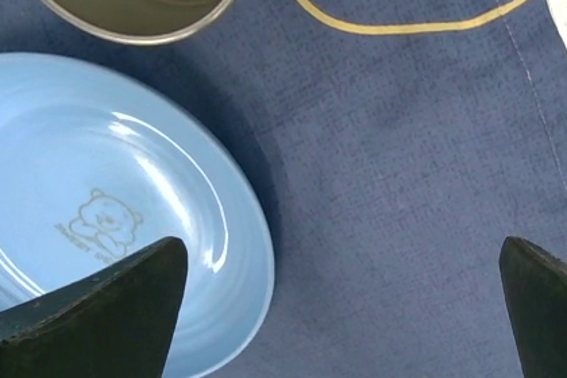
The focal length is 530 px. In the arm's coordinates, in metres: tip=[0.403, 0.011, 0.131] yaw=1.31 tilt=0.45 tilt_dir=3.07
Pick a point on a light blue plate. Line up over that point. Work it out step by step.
Light blue plate: at (62, 165)
Where the gripper would land: (365, 119)
Offset right in the image ≈ -0.155 m
Offset up in the image ≈ -0.030 m
Image right, in the arm's axes = (cos(yaw), sin(yaw)) = (cos(1.31), sin(1.31)) = (0.258, 0.966)
Image up, in the arm's axes = (-sin(yaw), cos(yaw)) = (-0.966, 0.258)
Move = offset right × image right + offset up × image up = -0.155 × (0.258, 0.966) + (-0.030) × (-0.966, 0.258) = (-0.011, -0.157) m
New position = tip + move = (0.403, 0.011) + (-0.011, -0.157) = (0.392, -0.146) m
Length of the move = √((-0.011)² + (-0.157)²) = 0.157 m
Lined up before moving (within 0.02 m)? 0.157 ≥ 0.02, so no
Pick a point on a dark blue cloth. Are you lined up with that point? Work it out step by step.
Dark blue cloth: at (396, 147)
Where the gripper would land: (365, 119)
Offset right in the image ≈ 0.014 m
Offset up in the image ≈ -0.014 m
Image right, in the arm's axes = (cos(yaw), sin(yaw)) = (cos(1.31), sin(1.31)) = (0.258, 0.966)
Image up, in the arm's axes = (-sin(yaw), cos(yaw)) = (-0.966, 0.258)
Move = offset right × image right + offset up × image up = 0.014 × (0.258, 0.966) + (-0.014) × (-0.966, 0.258) = (0.017, 0.010) m
New position = tip + move = (0.403, 0.011) + (0.017, 0.010) = (0.420, 0.021) m
Length of the move = √(0.017² + 0.010²) = 0.01972 m
Lined up (within 0.02 m)? 0.01972 < 0.02, so yes
